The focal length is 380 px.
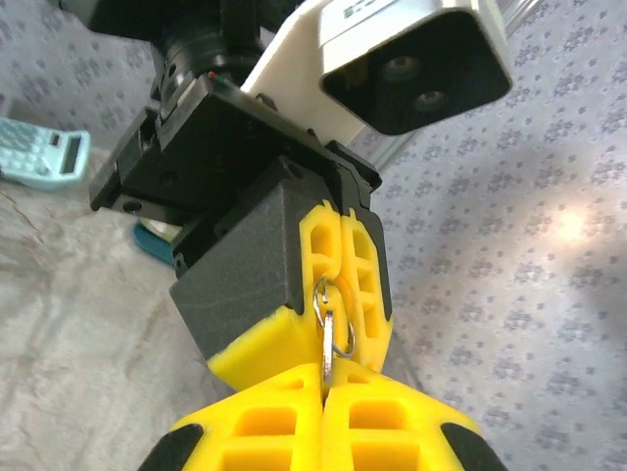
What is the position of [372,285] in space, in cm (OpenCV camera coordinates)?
(1.9, 1.6, 12.7)

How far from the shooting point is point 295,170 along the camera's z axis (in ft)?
0.386

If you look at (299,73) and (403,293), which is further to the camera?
(403,293)

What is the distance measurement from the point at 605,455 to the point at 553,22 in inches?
29.75

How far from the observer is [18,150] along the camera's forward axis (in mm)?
526

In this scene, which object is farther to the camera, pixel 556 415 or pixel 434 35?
pixel 556 415

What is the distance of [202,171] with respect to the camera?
117 mm

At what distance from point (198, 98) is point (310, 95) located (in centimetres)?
4.3

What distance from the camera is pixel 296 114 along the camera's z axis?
13.4 cm

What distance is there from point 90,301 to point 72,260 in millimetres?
66

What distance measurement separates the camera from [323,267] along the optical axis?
10.8cm

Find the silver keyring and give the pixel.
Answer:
[340,316]

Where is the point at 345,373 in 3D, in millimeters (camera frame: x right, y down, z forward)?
(7, 29, 82)

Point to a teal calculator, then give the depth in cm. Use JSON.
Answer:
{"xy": [39, 156], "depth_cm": 53.7}

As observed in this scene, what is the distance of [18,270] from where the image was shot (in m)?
0.440

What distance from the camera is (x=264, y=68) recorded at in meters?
0.118

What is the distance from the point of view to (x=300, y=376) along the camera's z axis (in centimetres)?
8.1

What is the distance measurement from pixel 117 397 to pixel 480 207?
69.7 cm

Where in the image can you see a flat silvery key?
(325, 339)

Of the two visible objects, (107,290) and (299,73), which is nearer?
(299,73)
